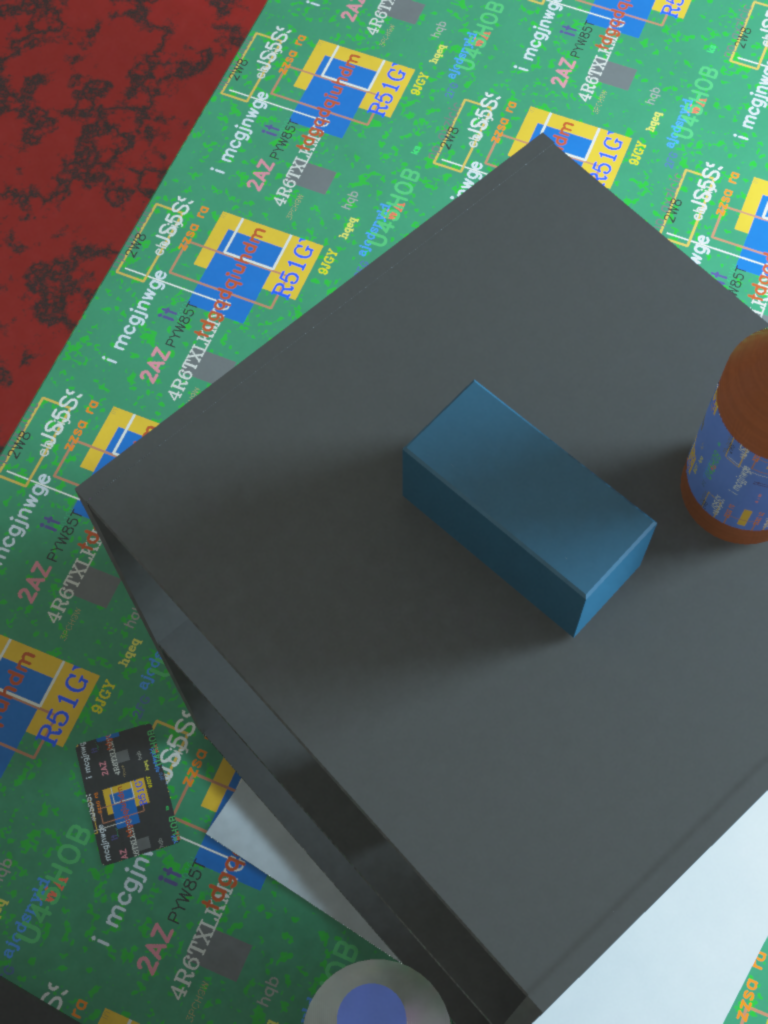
Prompt: Identify whichever of the card located at column 127, row 794 and the block located at column 525, row 507 lies farther from the camera.
Response: The card is further.

Prompt: Identify whichever of the spot at pixel column 235, row 356 and the spot at pixel column 542, row 681 lies farther from the camera.
Response: The spot at pixel column 235, row 356 is further.

Prompt: Identify whichever of the spot at pixel column 178, row 835 and the spot at pixel column 626, row 439 lies farther from the camera.
Response: The spot at pixel column 178, row 835 is further.

Prompt: Is distance camera to the spot at pixel column 576, row 754 smaller than 400 millimetres?
Response: No

Prompt: What's the depth to the spot at pixel column 717, row 376 in mm?
Response: It's 629 millimetres away.

